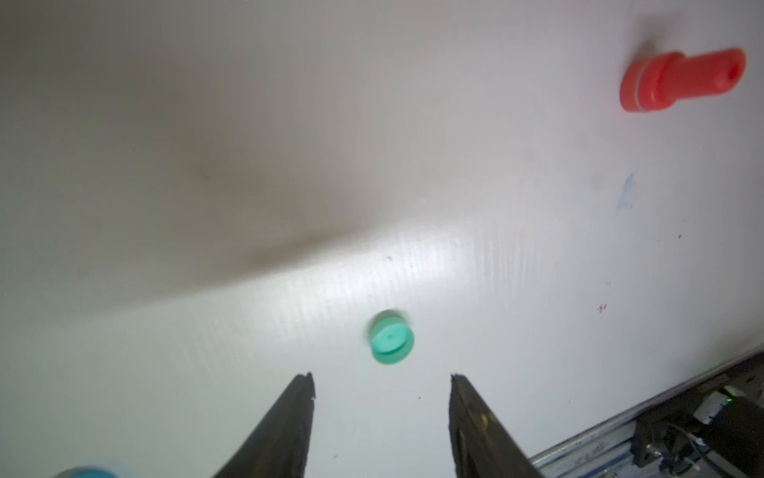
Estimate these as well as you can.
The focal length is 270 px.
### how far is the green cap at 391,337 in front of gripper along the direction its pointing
5.2 cm

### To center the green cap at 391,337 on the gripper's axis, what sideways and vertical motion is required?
0.6 cm to the right; 3.1 cm down

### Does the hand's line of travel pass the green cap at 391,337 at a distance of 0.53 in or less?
no

